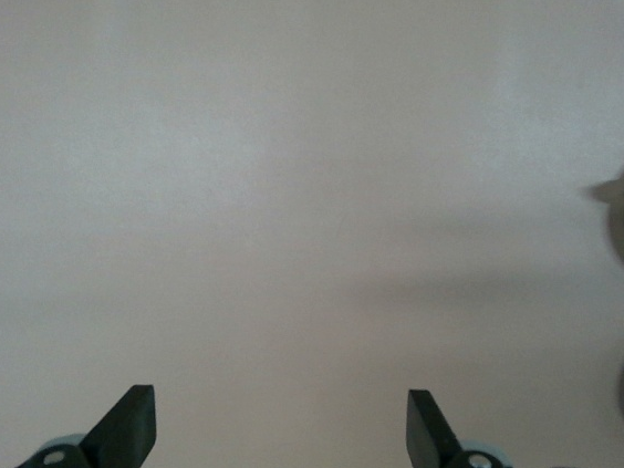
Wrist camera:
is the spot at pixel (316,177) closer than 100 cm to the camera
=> yes
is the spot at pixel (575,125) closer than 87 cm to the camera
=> yes
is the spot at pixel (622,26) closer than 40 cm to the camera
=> no
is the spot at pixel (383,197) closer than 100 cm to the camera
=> yes
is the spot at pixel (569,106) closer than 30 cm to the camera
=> no
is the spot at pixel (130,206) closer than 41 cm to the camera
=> no
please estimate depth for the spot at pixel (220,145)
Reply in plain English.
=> The spot at pixel (220,145) sits about 57.3 cm away.
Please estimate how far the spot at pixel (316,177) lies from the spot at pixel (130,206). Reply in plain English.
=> Best guess: 25.8 cm.
